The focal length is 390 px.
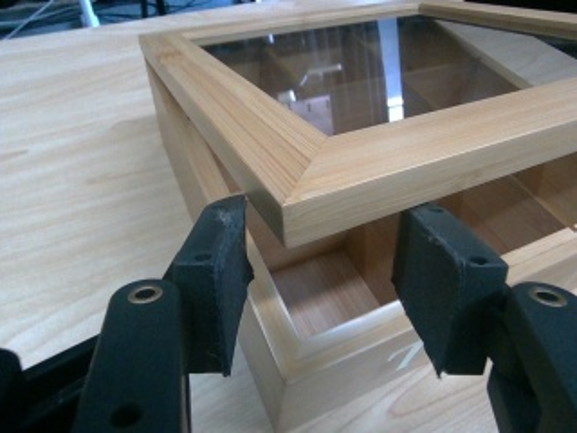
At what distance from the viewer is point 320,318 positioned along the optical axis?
21.8cm

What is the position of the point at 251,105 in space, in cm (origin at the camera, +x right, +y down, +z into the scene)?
(-1.4, -4.3, 15.0)

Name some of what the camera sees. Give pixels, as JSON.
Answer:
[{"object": "glass-paned wooden lid", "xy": [311, 193]}]

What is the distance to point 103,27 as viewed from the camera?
43.4cm

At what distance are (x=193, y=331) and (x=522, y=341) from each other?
58mm

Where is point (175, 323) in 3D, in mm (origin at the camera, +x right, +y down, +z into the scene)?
(-18, 17, 62)

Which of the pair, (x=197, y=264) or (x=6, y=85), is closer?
(x=197, y=264)

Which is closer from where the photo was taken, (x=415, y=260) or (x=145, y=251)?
(x=415, y=260)

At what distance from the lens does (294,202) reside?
0.09 metres

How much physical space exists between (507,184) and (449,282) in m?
0.15

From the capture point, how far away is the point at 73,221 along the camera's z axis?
25.6 centimetres

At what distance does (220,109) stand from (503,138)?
9.6 centimetres

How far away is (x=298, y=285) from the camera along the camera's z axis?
0.753 feet

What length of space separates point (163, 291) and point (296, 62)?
0.771 ft

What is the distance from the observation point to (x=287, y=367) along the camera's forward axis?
128 millimetres

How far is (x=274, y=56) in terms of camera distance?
26.7 cm

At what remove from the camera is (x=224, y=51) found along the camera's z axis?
0.850ft

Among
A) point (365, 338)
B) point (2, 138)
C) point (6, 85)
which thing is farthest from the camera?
point (6, 85)
